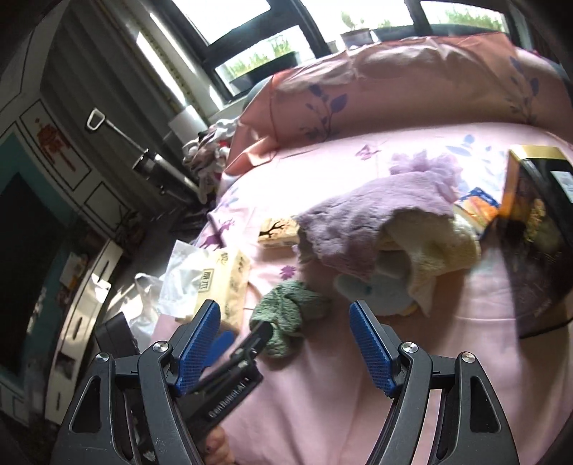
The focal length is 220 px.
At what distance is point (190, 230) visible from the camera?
142.1 centimetres

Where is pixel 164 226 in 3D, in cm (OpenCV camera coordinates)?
(-110.0, -16.7, 180.5)

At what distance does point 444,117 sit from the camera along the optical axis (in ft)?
1.151

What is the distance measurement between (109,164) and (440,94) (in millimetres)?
2392

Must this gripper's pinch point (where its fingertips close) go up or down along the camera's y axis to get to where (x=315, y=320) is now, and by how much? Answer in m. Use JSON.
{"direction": "down", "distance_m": 0.051}

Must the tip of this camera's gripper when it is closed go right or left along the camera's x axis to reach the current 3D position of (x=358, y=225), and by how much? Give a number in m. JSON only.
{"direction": "right", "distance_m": 0.049}

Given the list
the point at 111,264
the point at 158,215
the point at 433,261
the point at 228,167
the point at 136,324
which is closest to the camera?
the point at 433,261

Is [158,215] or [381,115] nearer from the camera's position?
[381,115]

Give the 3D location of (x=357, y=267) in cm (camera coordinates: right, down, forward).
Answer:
(5.2, 1.6, 15.2)

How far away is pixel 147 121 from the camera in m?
1.137

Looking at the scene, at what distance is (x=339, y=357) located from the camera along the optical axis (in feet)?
0.664

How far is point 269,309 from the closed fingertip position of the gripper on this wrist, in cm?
13.9

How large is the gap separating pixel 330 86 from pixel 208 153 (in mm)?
420

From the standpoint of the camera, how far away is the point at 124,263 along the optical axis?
1.727 meters

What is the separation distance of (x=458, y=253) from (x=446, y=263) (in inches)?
0.63

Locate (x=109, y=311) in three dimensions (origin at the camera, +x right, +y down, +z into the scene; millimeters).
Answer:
(-1568, 593, 1456)

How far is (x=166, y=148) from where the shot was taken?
1287 millimetres

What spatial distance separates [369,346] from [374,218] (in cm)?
8.1

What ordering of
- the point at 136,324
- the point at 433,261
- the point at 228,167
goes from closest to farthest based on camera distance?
the point at 433,261 → the point at 228,167 → the point at 136,324

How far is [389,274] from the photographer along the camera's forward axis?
16.8 cm

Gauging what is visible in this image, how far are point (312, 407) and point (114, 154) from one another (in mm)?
2218

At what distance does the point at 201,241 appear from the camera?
0.459 metres

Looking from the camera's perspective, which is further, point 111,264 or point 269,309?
point 111,264

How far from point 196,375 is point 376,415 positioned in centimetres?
17.3

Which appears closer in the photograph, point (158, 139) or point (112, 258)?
point (158, 139)

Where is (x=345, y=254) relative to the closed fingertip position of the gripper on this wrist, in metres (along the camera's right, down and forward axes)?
(0.043, -0.030, 0.028)

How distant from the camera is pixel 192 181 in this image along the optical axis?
135.5 centimetres
